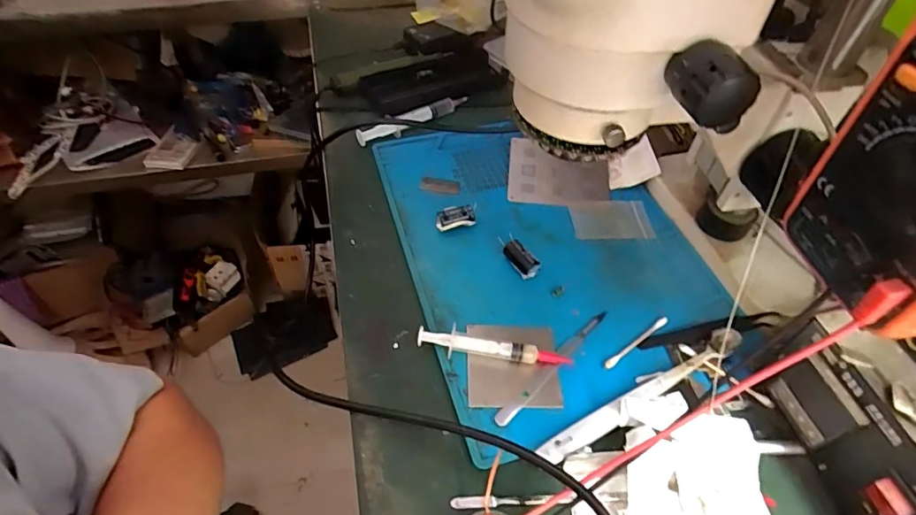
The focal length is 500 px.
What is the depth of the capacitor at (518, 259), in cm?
43.1
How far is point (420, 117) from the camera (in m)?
0.550
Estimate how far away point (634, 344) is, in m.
0.385
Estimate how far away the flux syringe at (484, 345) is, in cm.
37.1
